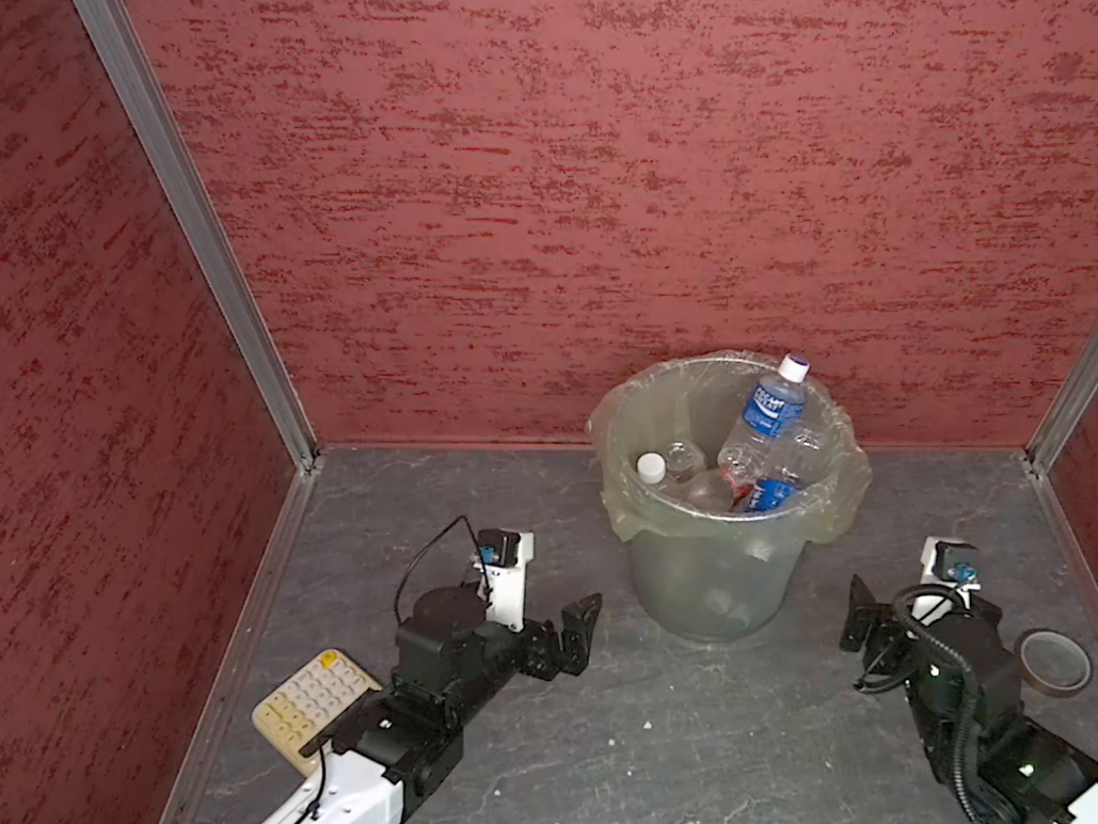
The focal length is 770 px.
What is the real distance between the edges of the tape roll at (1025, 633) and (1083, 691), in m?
0.093
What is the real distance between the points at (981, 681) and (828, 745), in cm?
41.2
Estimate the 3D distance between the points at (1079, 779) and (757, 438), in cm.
49.0
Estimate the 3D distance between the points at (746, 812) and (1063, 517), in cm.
73.0
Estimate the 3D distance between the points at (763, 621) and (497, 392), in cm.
53.1
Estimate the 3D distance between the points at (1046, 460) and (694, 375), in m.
0.675
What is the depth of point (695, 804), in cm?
88.4
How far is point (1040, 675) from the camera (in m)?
0.977
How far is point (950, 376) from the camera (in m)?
1.157
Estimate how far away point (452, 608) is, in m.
0.621
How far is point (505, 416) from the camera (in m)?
1.229
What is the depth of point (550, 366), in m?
1.144
